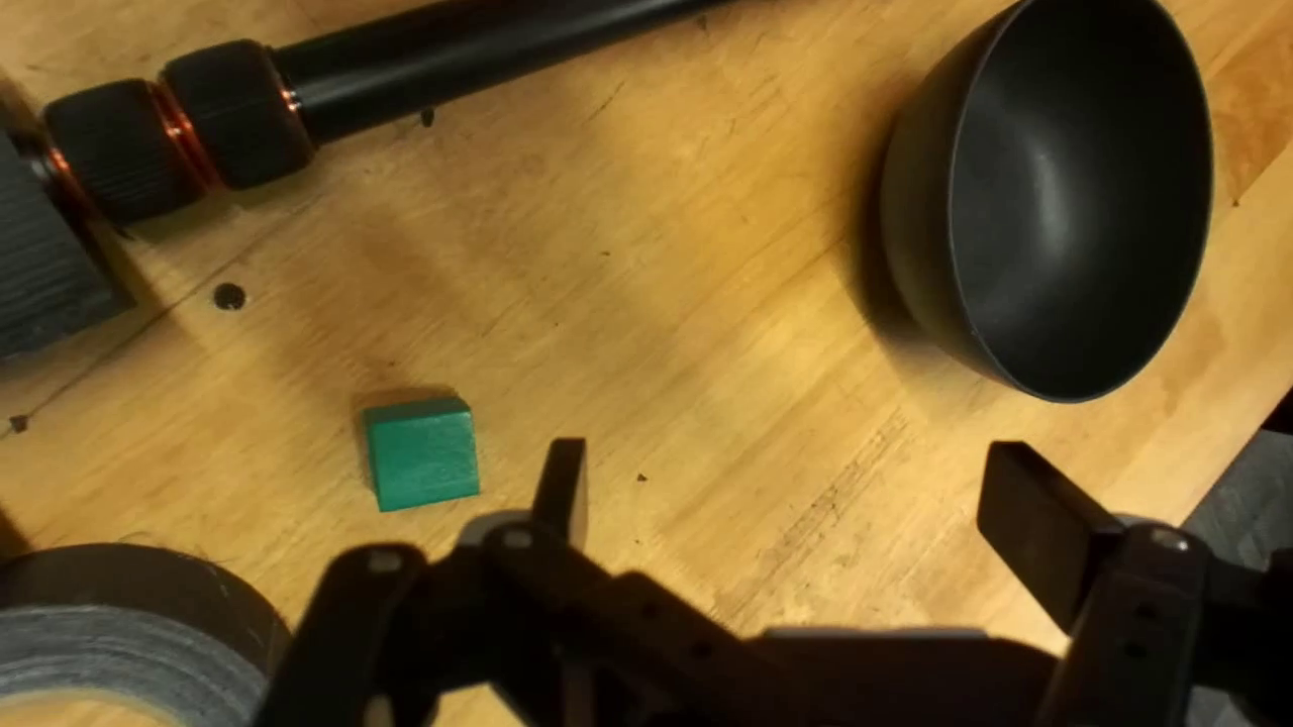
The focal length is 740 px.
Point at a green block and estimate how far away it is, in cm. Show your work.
Location: (425, 459)
Edges: (366, 459), (475, 439)
Apparent size = √((475 - 366)² + (459 - 439)²) = 111 px
Actual size ≈ 3.6 cm
Depth = focal length · actual size / apparent size = 740 · 3.6 / 111 = 24.0 cm
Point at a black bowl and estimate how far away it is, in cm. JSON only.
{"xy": [1082, 191], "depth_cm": 36.4}
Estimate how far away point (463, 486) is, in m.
0.260
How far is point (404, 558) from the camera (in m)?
0.108
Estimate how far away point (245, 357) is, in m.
0.248
